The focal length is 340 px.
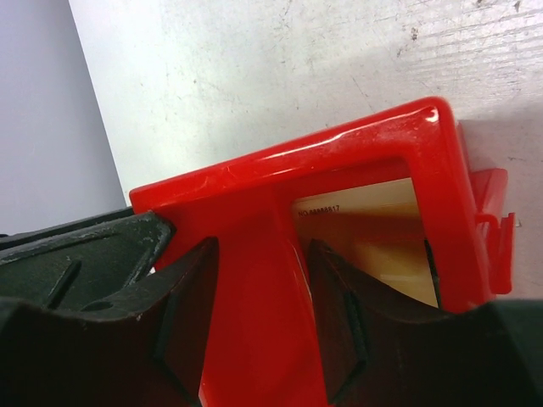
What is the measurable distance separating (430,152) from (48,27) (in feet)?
1.938

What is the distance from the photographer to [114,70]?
39.2cm

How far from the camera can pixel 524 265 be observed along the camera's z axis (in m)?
0.126

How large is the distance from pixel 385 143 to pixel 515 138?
0.075 meters

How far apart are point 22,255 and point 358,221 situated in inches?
5.10

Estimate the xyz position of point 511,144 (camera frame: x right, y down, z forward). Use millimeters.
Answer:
(86, -21, 118)

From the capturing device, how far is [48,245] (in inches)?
4.80

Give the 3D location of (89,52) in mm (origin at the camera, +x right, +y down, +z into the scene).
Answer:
(-240, -200, 440)

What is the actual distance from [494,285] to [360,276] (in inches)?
1.31

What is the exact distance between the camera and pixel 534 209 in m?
0.118

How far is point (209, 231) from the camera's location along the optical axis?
14.8 cm

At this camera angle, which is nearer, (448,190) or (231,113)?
(448,190)

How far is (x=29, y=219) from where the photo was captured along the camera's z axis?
1.623ft

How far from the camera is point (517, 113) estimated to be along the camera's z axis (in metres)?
0.114

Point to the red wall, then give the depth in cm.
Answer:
(297, 161), 8.7 cm

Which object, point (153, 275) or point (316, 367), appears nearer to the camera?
point (153, 275)

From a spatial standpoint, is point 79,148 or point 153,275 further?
point 79,148

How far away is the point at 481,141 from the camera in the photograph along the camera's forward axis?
125mm
